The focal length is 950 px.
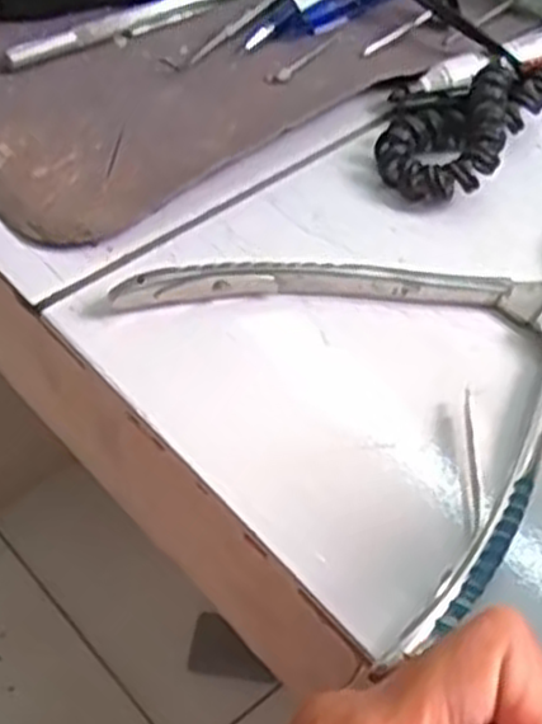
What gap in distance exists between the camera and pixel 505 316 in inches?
12.46

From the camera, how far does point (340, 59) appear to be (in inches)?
15.54

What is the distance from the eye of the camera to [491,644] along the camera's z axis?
0.612 feet

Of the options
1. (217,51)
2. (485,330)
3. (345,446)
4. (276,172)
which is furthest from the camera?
(217,51)

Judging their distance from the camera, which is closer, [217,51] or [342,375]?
[342,375]

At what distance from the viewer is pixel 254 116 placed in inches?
14.53

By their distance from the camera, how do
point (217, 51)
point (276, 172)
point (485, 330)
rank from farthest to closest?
point (217, 51) → point (276, 172) → point (485, 330)

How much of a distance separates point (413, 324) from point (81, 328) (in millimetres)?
107

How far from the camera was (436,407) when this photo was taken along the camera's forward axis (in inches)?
11.60

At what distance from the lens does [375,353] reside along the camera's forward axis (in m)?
0.306

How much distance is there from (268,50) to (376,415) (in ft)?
0.578

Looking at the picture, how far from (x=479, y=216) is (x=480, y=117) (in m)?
0.035

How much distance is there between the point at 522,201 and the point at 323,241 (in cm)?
7.6

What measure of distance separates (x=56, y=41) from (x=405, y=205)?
0.495 feet

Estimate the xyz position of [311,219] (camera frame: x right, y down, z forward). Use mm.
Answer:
(15, -50, 344)

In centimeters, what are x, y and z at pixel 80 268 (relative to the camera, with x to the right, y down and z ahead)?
(-6.3, -3.1, 32.2)

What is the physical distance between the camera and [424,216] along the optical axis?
34.9 cm

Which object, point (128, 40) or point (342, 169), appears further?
point (128, 40)

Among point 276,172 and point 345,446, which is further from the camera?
point 276,172

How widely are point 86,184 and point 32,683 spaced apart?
0.810 meters

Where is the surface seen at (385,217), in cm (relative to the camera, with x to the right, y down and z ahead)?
(4.1, -5.1, 34.6)

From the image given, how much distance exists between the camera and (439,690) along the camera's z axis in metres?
0.186

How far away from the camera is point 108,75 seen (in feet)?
1.246
